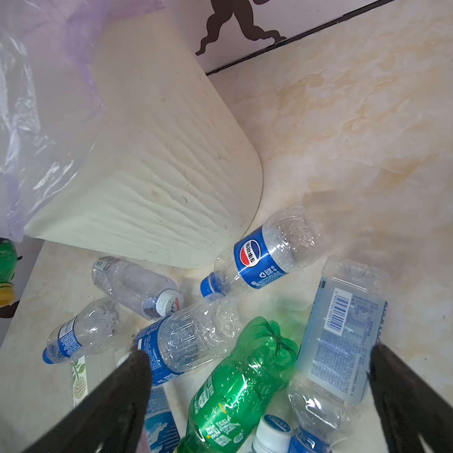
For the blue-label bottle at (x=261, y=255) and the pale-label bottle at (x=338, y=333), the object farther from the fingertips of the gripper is the blue-label bottle.
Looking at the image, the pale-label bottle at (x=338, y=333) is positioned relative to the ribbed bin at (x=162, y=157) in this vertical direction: down.
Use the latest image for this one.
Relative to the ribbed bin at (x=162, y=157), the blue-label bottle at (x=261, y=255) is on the right in the image.
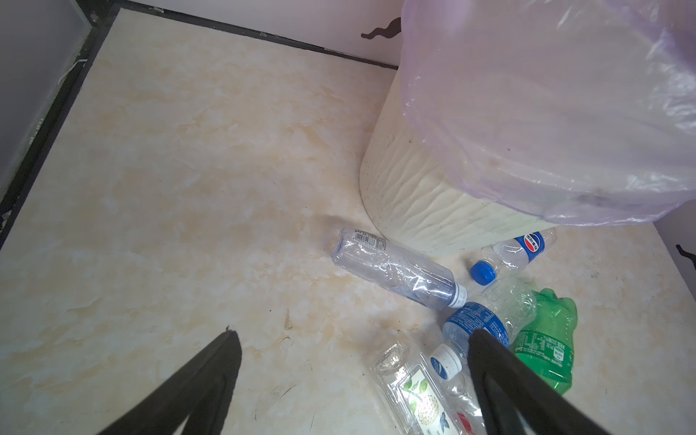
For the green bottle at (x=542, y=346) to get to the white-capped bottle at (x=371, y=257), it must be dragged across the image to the left.
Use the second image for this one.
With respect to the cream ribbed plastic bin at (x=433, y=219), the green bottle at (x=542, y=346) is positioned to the right in the frame.
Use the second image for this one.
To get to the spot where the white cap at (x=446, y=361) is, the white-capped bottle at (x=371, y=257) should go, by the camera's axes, 9 cm right, 11 cm down and 2 cm back.
